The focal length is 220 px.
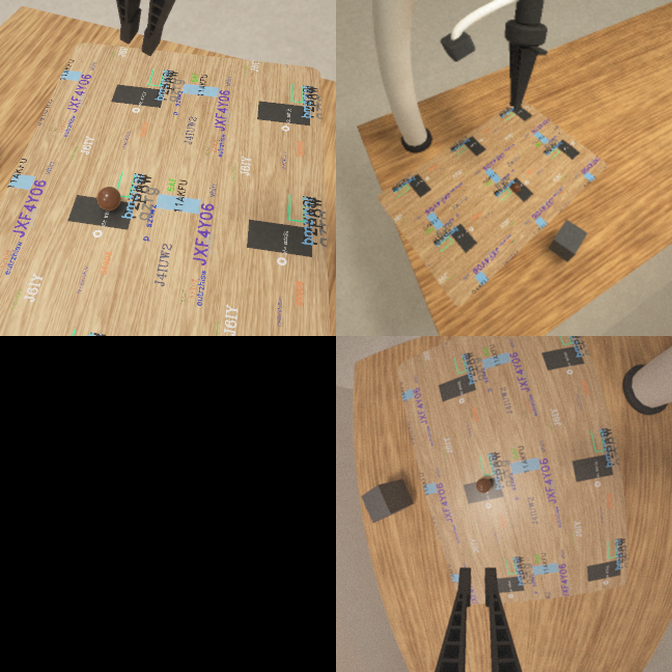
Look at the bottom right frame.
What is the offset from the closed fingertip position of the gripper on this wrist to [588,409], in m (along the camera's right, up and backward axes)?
(0.163, 0.207, -0.189)

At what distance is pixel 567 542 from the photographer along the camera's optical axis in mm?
398

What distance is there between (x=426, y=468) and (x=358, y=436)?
0.206 meters

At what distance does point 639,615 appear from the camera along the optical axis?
406 mm

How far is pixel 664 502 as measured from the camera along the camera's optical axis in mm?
349

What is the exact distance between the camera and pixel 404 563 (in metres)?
0.478

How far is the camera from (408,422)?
397 millimetres

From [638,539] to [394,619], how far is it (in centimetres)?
65.3

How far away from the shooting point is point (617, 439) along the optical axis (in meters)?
0.342

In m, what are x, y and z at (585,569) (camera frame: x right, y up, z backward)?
(0.158, -0.125, -0.404)

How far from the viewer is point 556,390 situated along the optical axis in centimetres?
34.1

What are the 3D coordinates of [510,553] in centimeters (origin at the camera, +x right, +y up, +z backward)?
(1.3, -9.6, -42.3)

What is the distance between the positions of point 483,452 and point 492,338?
220mm

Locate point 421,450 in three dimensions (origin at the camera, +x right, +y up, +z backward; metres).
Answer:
(-0.158, 0.105, -0.406)

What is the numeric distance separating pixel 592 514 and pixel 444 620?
1.397ft

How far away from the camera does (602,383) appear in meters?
0.323

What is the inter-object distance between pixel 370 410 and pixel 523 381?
33.3 cm

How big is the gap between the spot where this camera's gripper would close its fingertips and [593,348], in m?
0.402

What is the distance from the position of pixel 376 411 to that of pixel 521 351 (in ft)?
1.064

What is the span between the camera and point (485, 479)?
38.0cm
